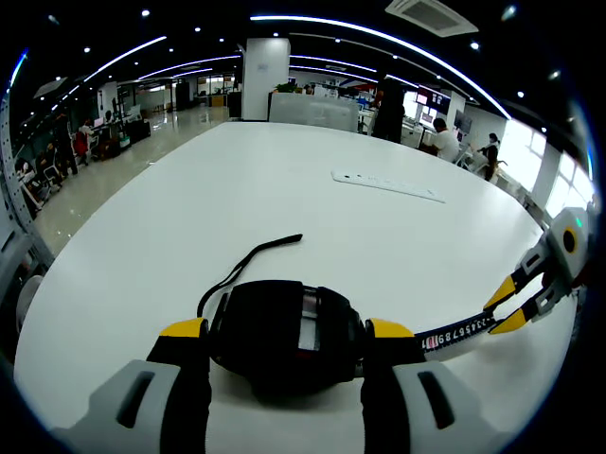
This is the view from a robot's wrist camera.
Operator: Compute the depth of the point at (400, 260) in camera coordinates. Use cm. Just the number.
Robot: 24.0
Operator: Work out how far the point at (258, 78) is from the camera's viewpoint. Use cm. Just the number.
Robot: 379.7
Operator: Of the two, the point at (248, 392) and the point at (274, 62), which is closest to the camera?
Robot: point at (248, 392)
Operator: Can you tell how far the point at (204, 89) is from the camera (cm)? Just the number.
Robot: 465.9
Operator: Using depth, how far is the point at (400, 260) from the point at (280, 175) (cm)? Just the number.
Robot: 27.8
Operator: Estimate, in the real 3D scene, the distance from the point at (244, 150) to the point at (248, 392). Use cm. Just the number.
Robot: 53.3
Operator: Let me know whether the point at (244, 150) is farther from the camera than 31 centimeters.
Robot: yes
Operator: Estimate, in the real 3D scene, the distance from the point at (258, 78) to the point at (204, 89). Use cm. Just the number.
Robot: 224.5
